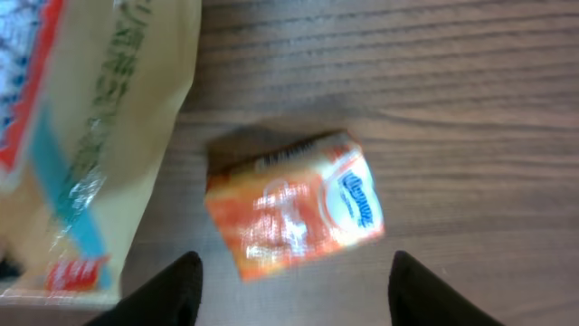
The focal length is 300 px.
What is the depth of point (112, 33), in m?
0.076
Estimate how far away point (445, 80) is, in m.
0.145
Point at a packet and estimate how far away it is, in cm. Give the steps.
Location: (292, 203)
Opposite edges: (220, 231), (372, 178)
Apparent size = sqrt((372 - 220)**2 + (231 - 178)**2) = 161 px
Actual size ~ 7.1 cm
Depth = focal length * actual size / apparent size = 300 * 7.1 / 161 = 13.2 cm
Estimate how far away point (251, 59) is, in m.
0.127
